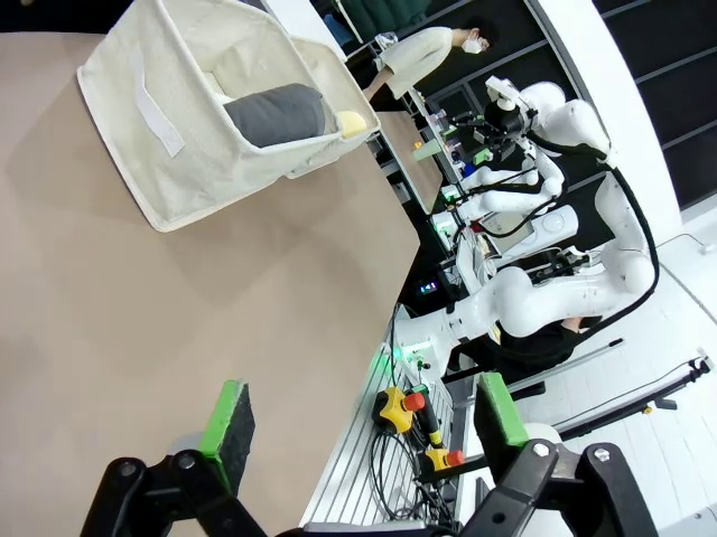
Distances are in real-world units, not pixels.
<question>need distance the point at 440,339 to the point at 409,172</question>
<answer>approx 1325 millimeters</answer>
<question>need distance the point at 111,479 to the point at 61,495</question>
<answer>approx 193 millimeters</answer>
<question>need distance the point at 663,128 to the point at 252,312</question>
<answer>approx 4457 millimeters</answer>
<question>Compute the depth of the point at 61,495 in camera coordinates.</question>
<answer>Estimated at 189 millimeters.</answer>
